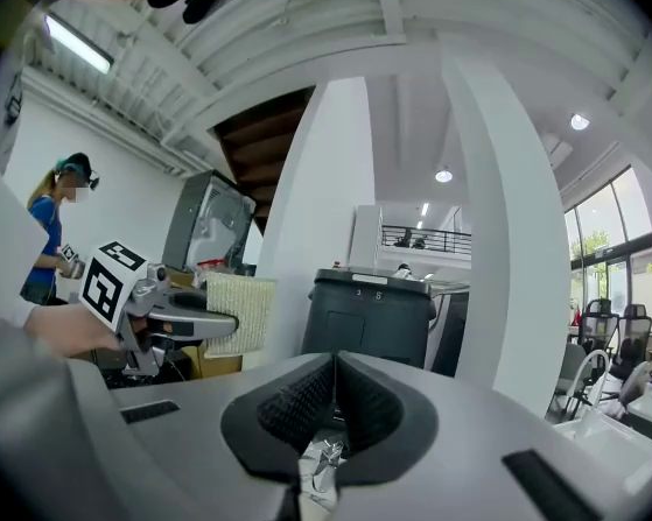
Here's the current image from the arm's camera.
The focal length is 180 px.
Q1. Depth to the surface at <244, 375>, please.
A1. 7.2 cm

Q2. Which is the more faraway one, the surface at <195, 377> or the surface at <474, 153>?
A2. the surface at <195, 377>

Q3. So how far away from us is the surface at <356, 215> in this picture?
A3. 208.1 cm

Q4. Determine whether the surface at <315, 382> or the surface at <232, 293> is closer to the camera.
A4. the surface at <315, 382>

